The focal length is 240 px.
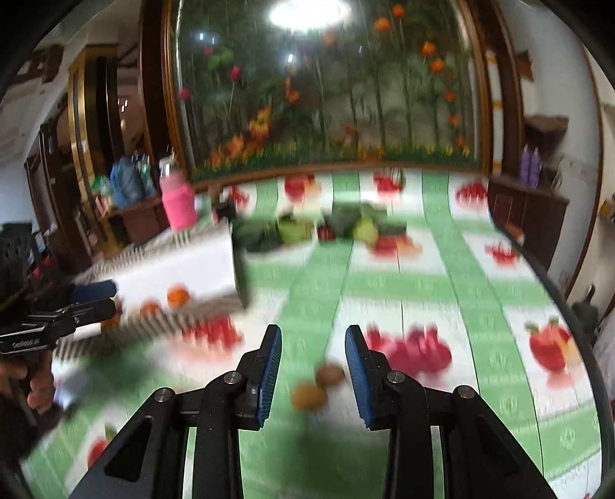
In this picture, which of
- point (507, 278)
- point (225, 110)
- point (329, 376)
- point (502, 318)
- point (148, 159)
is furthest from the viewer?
point (148, 159)

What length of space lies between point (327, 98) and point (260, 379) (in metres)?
1.324

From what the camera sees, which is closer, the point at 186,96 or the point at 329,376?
the point at 329,376

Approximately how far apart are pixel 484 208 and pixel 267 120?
1.132m

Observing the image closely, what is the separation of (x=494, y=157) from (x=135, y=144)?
2594 mm

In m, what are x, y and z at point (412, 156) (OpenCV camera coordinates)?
(0.543, -0.615, 1.054)

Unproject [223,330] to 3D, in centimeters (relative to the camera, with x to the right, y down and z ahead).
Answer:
(-9.1, 6.1, 23.5)

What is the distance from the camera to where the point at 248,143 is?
115.9cm

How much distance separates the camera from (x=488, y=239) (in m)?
0.336

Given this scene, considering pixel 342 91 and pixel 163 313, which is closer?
pixel 163 313

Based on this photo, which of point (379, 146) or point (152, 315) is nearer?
point (152, 315)

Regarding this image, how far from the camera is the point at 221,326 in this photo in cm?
24.0

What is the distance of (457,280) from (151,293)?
1.420 ft

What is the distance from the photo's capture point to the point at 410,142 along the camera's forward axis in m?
1.049

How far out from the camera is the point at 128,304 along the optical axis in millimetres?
288

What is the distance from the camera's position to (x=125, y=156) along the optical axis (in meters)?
1.151

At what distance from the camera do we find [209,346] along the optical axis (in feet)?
0.716

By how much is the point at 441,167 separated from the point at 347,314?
1181 millimetres

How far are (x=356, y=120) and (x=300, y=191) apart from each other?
85.0cm

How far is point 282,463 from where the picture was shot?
0.121 meters

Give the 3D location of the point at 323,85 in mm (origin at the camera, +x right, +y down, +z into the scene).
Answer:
(71, -971, 943)

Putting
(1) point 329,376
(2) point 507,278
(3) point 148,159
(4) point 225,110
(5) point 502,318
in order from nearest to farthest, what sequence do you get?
(1) point 329,376, (5) point 502,318, (2) point 507,278, (4) point 225,110, (3) point 148,159

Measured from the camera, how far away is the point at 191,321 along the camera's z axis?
23.2 cm
